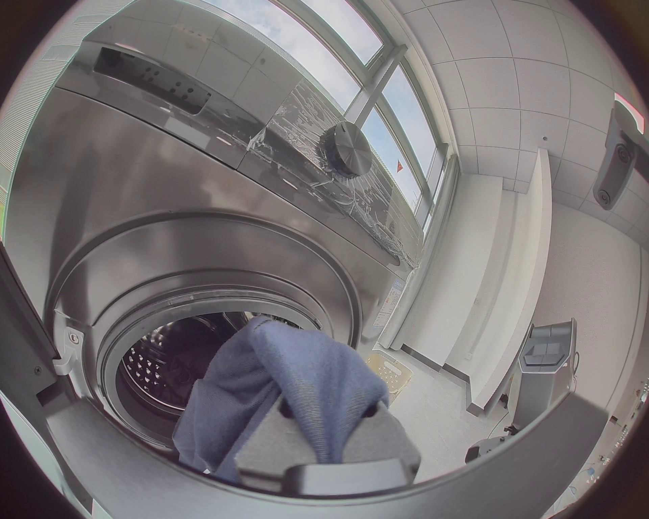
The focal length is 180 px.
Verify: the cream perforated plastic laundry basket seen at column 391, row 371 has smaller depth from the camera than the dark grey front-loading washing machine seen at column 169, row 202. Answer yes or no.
no
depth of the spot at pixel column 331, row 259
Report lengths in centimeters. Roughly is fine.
20 centimeters
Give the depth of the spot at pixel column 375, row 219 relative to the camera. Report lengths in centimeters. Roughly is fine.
22 centimeters
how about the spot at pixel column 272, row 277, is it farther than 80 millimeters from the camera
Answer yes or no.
yes
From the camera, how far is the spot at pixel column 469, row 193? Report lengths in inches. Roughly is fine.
78 inches
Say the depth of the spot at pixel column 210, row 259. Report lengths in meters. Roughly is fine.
0.13 meters
